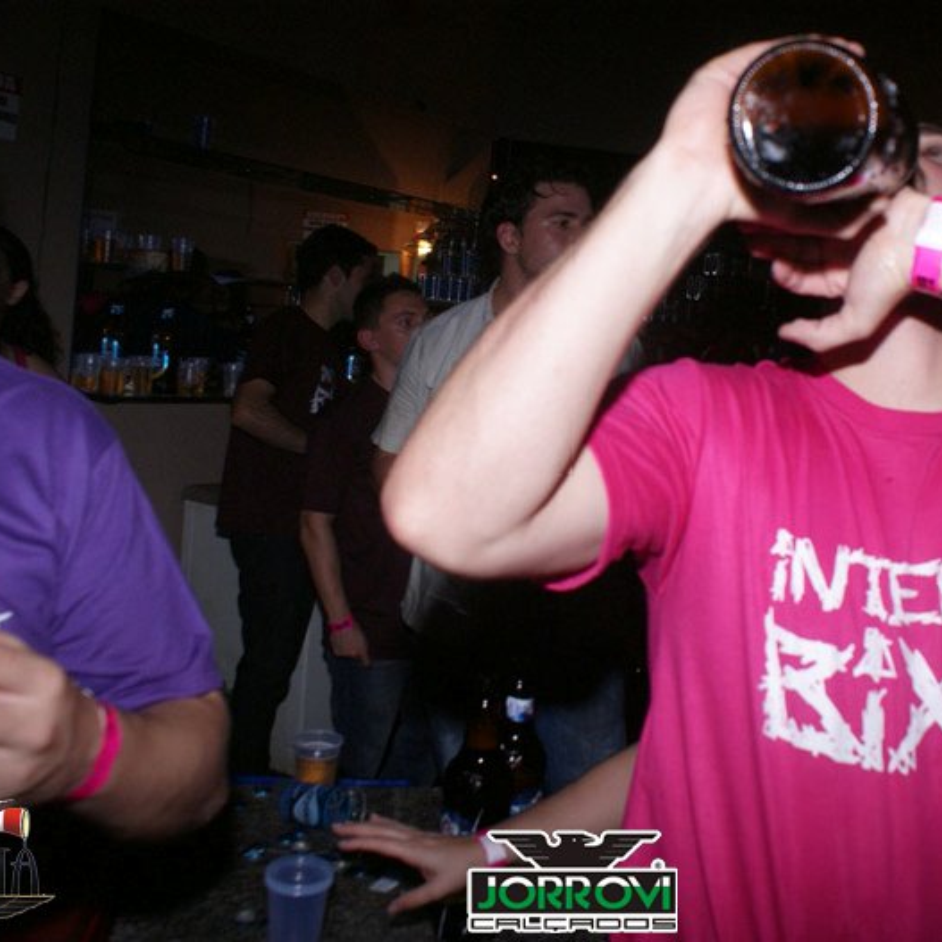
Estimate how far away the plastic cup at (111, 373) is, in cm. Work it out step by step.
Edges: (113, 356), (111, 397)
Real size: about 11.4 cm
Apparent size = sqrt((113 - 111)^2 + (397 - 356)^2) = 41 px
Focal length: about 1060 px
Depth = focal length * real size / apparent size = 1060 * 11.4 / 41 = 294.7 cm
